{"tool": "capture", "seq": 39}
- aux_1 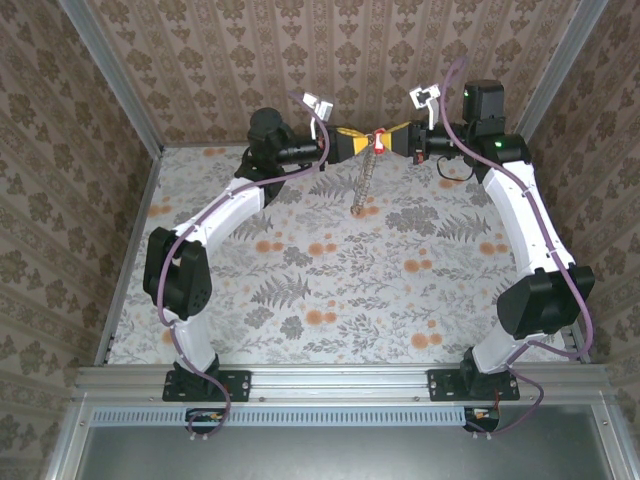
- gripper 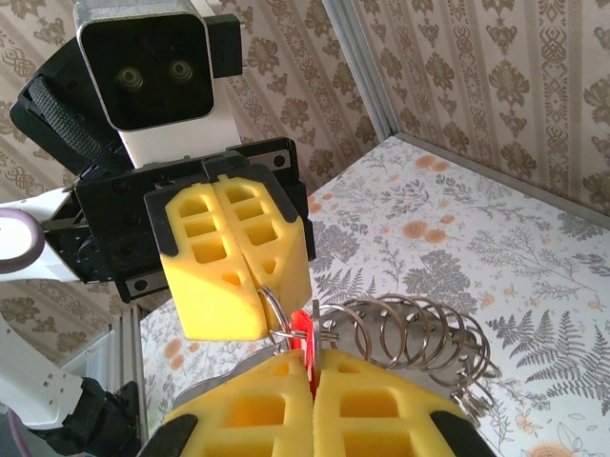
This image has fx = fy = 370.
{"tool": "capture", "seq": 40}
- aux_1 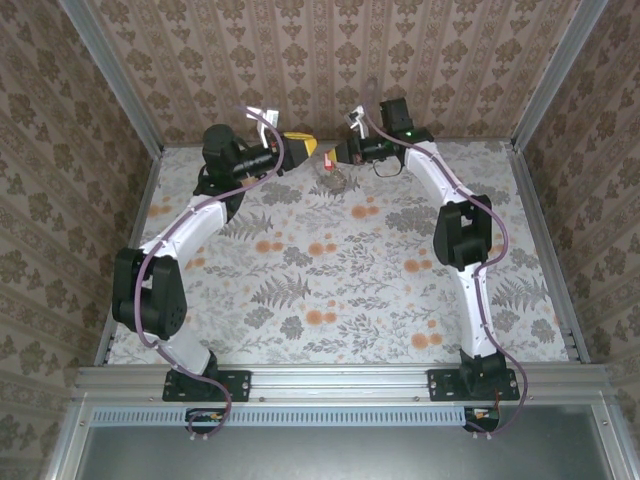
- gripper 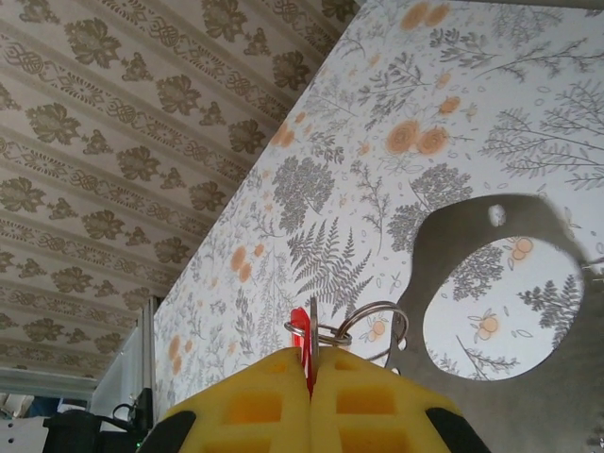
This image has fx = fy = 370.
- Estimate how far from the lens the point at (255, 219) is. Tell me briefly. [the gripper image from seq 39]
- The camera is 135 millimetres from the point at (255, 219).
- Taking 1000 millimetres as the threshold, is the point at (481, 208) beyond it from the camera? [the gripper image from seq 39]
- no
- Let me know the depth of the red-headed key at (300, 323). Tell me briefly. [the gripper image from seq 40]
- 92 millimetres, roughly.
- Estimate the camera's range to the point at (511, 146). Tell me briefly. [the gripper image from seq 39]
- Close to 597 millimetres.
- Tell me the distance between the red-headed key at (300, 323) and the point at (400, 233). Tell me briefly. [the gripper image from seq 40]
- About 268 millimetres apart.
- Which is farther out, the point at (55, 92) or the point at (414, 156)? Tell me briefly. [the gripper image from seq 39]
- I'd go with the point at (414, 156).
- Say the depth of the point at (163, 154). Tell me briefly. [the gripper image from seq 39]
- The point at (163, 154) sits about 168 millimetres away.
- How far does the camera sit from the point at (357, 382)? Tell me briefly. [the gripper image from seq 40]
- Roughly 72 millimetres from the viewpoint.
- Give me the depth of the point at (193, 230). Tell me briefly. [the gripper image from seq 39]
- Looks like 132 millimetres.
